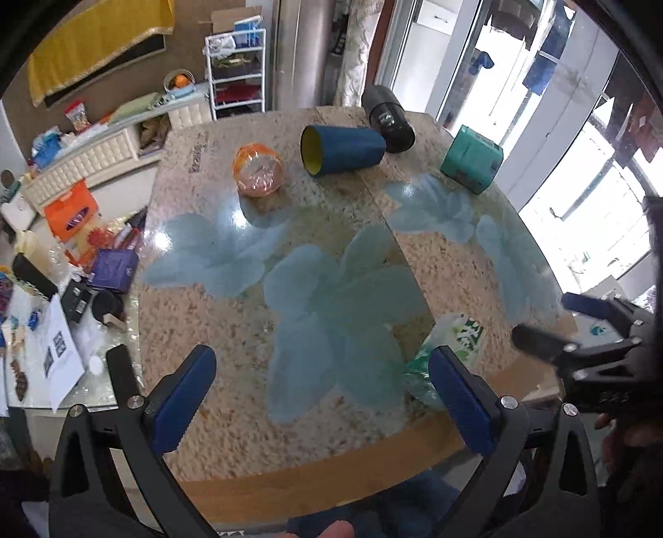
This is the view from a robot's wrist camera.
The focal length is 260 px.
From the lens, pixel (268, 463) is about 18.1 cm away.
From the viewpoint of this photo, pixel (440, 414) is 21.7 cm away.
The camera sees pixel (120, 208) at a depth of 118.6 cm.
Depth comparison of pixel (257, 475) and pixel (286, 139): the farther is pixel (286, 139).
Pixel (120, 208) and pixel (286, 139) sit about 148.0 cm from each other.
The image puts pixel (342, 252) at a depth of 29.7 cm.
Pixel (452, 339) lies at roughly 19.8 cm from the camera.
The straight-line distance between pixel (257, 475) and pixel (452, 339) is 21.7 cm.
